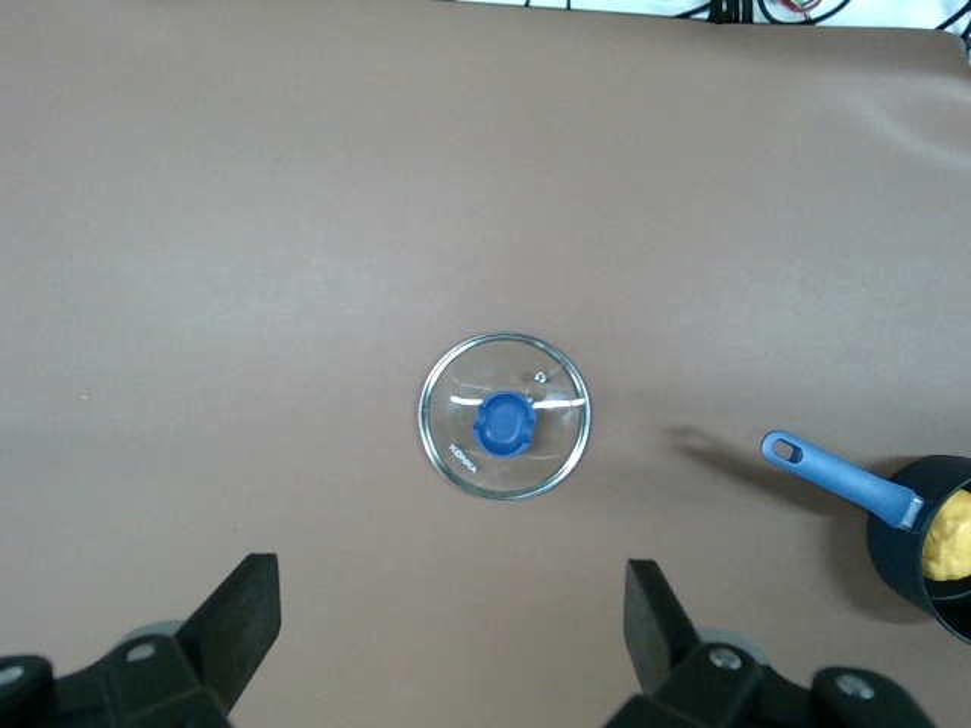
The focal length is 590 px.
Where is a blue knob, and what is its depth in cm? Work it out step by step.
Pixel: (504, 425)
Endpoints: (496, 456), (512, 392)
Size in the image = √((512 - 496)² + (456 - 392)²) = 66 px
True size ≈ 6.1 cm
Distance = focal length · true size / size in the image = 590 · 6.1 / 66 = 54.5 cm
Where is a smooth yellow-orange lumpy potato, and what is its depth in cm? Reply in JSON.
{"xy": [949, 537], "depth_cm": 55.2}
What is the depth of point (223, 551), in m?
0.610
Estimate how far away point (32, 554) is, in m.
0.610
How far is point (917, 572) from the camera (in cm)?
52.4
